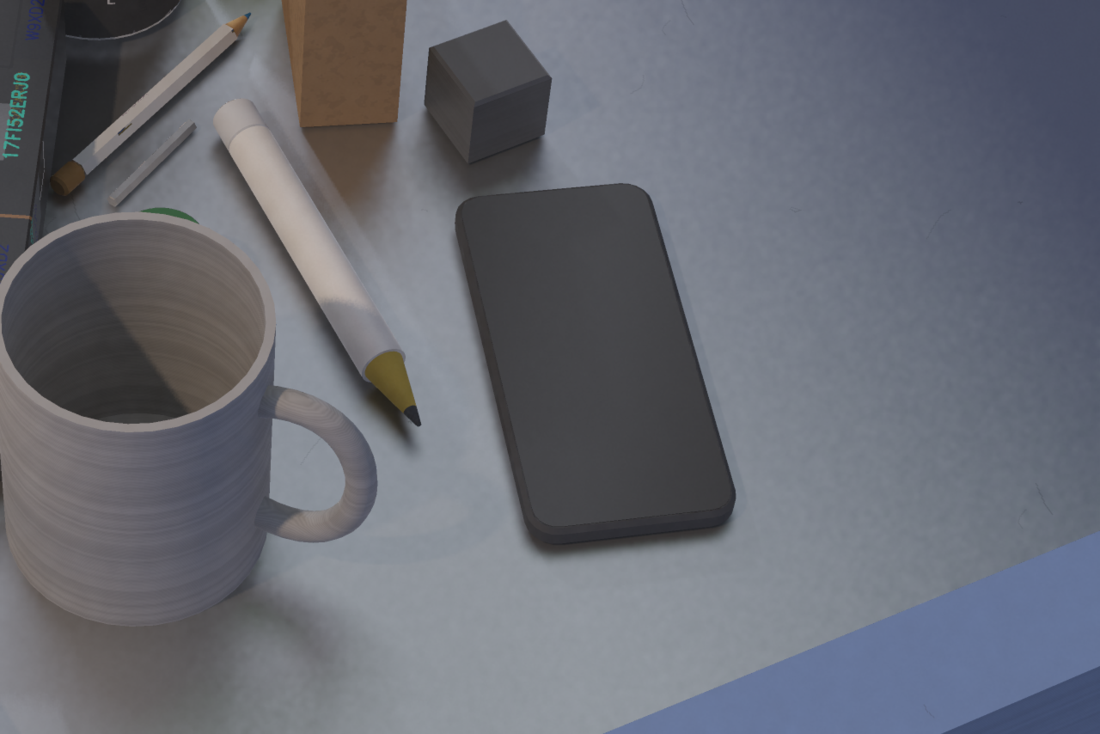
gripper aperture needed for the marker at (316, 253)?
About 0.6 in
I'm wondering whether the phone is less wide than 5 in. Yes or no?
Yes
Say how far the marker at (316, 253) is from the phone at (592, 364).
About 4.0 in
